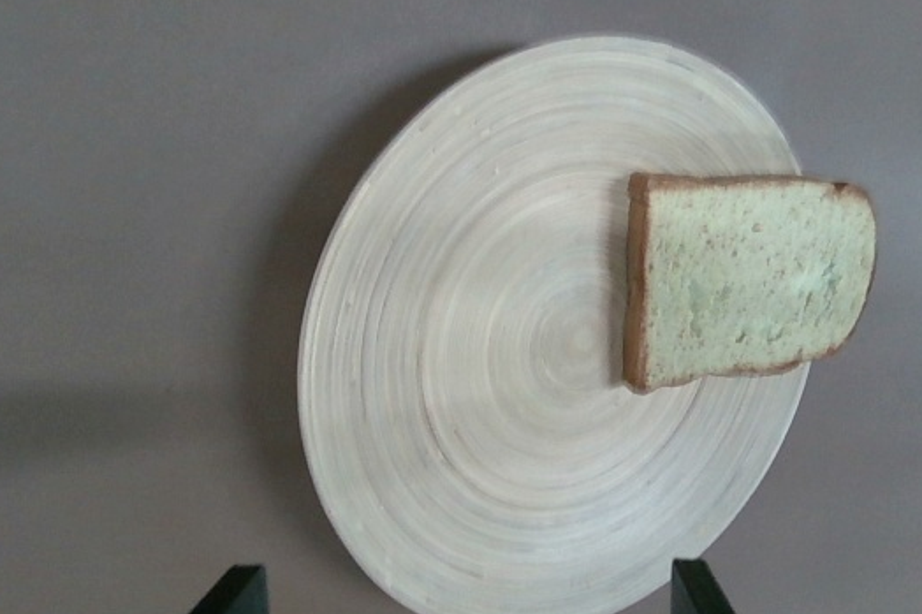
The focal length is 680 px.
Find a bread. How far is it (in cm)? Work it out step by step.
Pixel: (750, 270)
Opposite edges: (748, 373), (751, 178)
Apparent size = √((751 − 748)² + (373 − 178)²) = 195 px
Real size ≈ 11.0 cm
Depth = focal length × real size / apparent size = 680 × 11.0 / 195 = 38.4 cm
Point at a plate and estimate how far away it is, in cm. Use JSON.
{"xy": [519, 495], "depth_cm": 36.8}
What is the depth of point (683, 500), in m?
0.41
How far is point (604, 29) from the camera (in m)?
0.35
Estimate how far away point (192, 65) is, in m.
0.26
